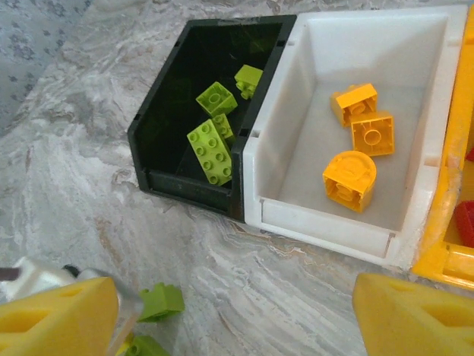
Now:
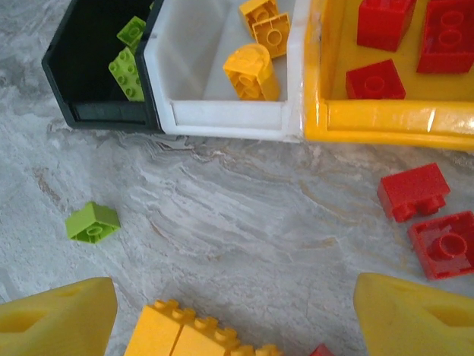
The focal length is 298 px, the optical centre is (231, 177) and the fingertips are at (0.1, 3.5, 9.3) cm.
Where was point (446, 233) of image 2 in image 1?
out of view
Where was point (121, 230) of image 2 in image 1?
[186, 313]
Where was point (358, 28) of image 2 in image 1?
out of view
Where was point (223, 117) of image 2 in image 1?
[318, 228]
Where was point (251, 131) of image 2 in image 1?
[347, 249]
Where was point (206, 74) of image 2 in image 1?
[289, 157]
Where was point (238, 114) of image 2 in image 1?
[336, 229]
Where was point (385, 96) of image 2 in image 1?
out of view
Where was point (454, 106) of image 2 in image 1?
out of view
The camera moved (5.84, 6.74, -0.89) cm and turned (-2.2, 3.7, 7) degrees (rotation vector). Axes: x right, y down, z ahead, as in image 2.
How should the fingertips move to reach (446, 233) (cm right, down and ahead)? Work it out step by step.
Match in image 1: out of view, so can't triangulate
Depth ≈ 17.0 cm
Right of the camera = (x - centre x) × depth / focal length = (446 - 231) × 17.0 / 298 = 12.3 cm
Down from the camera = (y - centre y) × depth / focal length = (233 - 177) × 17.0 / 298 = 3.2 cm
From the fingertips = (right, down, depth) - fingertips = (12.3, 3.2, 17.0) - (0.1, 3.5, 9.3) = (12.2, -0.3, 7.7) cm
Between the fingers? no
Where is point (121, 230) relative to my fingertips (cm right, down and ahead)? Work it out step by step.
Match in image 1: (186, 313)
Lens distortion: small
Corrected for the turn = (186, 313) rotated by (2.2, -3.7, -7) degrees = (183, 306)
Parallax in y = 306 - 230 = 76 px
Pixels from centre = 306 - 177 = 129 px
Depth = (focal length × move down - pixels from centre × move ahead) / parallax = (298 × 6.74 - 129 × (-0.89)) / 76 = (2008.52 - (-114.81)) / 76 = 2123.33 / 76 = 27.9 cm
Right of the camera = (x - centre x) × depth / focal length = (121 - 231) × 27.9 / 298 = -10.3 cm
Down from the camera = (y - centre y) × depth / focal length = (230 - 177) × 27.9 / 298 = 5.0 cm
From the fingertips = (right, down, depth) - fingertips = (-10.3, 5.0, 27.9) - (0.1, 3.5, 9.3) = (-10.4, 1.5, 18.6) cm
Between the fingers? no
